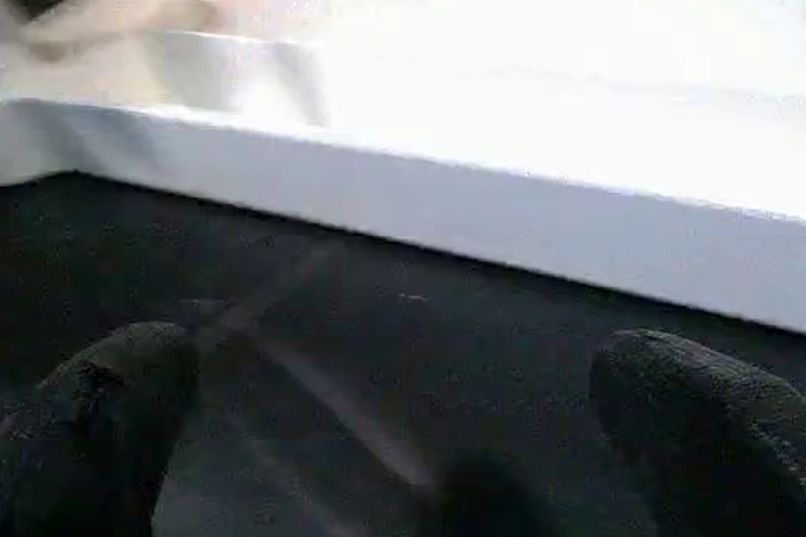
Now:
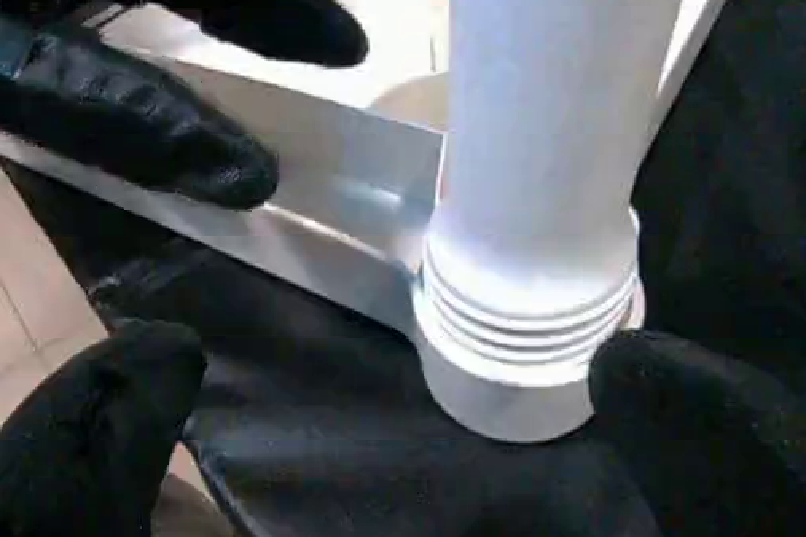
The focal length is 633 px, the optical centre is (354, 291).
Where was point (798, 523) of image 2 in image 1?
on the gripper
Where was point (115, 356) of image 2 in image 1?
on the gripper
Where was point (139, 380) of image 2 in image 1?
on the gripper
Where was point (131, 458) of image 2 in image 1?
on the gripper
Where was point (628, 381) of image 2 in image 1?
on the gripper
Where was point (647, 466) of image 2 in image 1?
on the gripper
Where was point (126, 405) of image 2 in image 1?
on the gripper
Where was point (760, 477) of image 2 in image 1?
on the gripper
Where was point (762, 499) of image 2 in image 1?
on the gripper
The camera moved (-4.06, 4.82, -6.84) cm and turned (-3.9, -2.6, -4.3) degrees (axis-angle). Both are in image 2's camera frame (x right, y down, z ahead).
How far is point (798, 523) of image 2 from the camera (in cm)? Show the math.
Match in image 1: it moves with the camera, so can't triangulate
Depth by eye ≈ 6.2 cm
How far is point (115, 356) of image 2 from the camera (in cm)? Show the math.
Match in image 1: it moves with the camera, so can't triangulate
Depth by eye ≈ 8.2 cm
